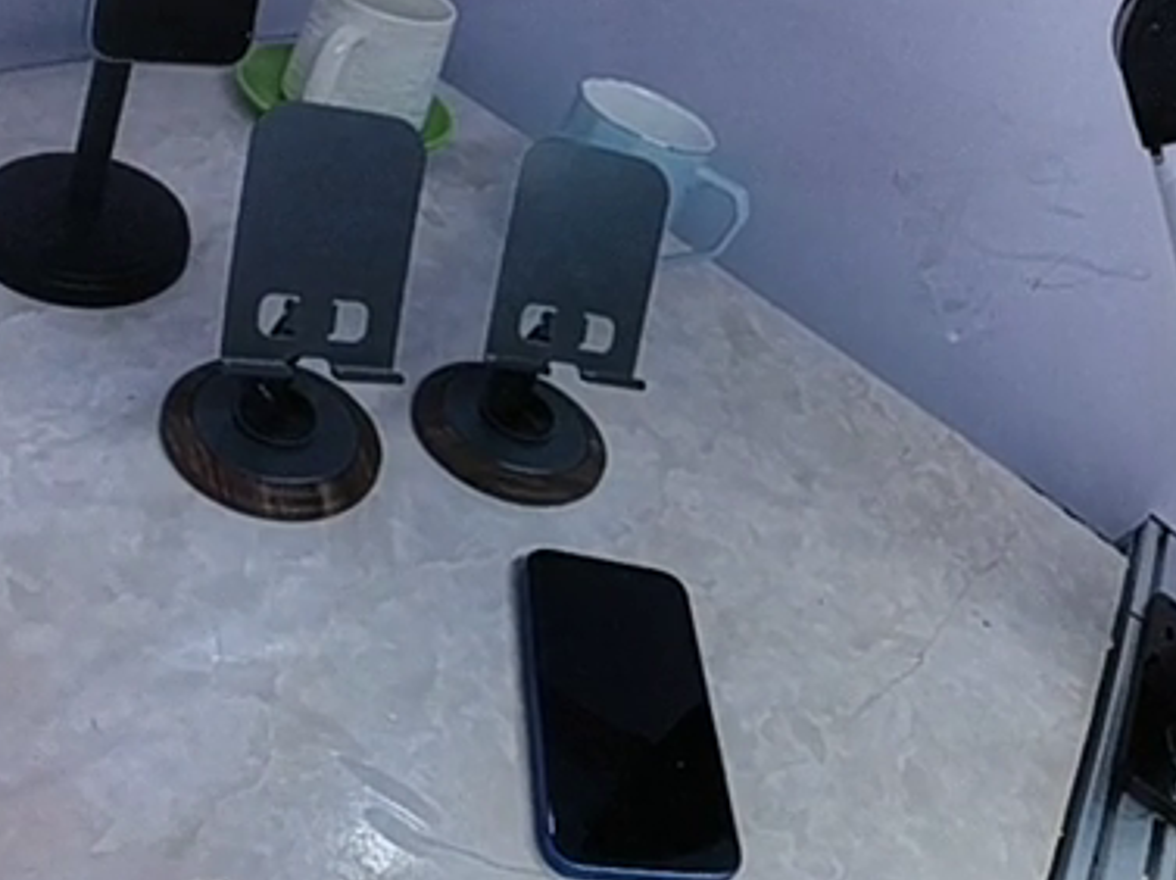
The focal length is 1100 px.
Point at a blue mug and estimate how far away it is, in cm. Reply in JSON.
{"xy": [619, 117], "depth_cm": 61.1}
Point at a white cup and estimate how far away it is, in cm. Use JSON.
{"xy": [369, 54], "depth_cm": 62.3}
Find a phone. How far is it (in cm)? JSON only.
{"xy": [631, 803], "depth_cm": 36.2}
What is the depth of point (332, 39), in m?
0.606
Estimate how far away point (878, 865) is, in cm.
39.6
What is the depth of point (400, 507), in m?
0.438
